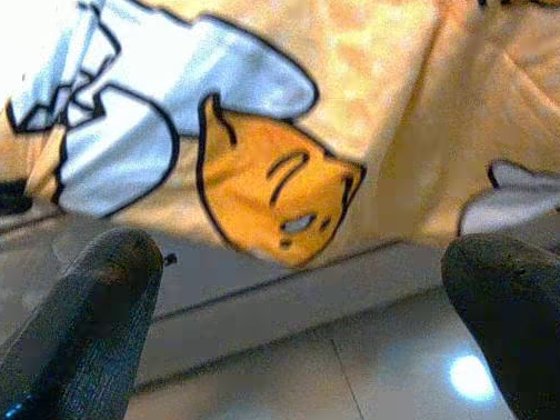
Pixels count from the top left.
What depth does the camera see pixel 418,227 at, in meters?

0.484m or so.

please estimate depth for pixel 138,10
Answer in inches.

It's about 13.6in away.

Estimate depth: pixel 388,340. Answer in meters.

Depth: 0.802m.

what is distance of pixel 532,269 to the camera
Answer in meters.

About 0.078m from the camera.

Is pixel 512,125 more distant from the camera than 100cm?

No

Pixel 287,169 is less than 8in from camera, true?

No

